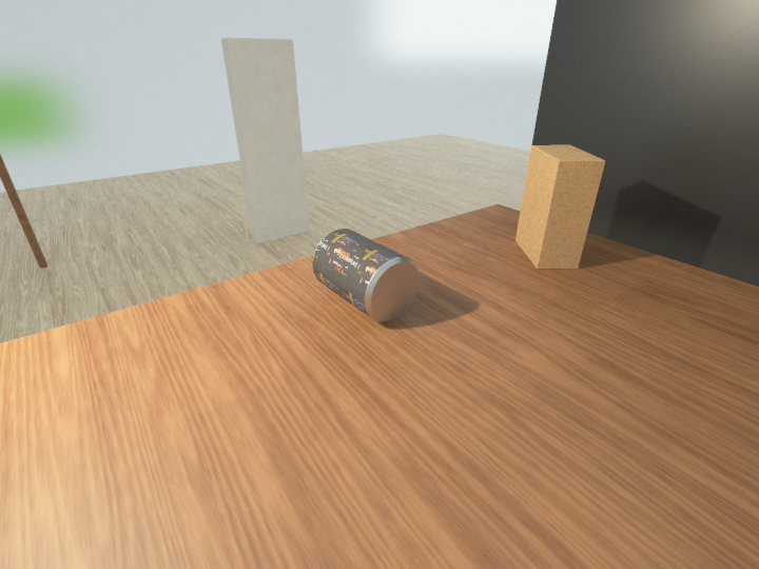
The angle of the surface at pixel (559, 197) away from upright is 0 degrees.
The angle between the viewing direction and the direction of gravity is 61 degrees.
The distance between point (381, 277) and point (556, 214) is 26.1 centimetres.
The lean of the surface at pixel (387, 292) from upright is 0 degrees.
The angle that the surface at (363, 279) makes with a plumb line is 31 degrees.
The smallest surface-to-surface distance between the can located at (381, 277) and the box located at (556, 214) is 19.6 centimetres.
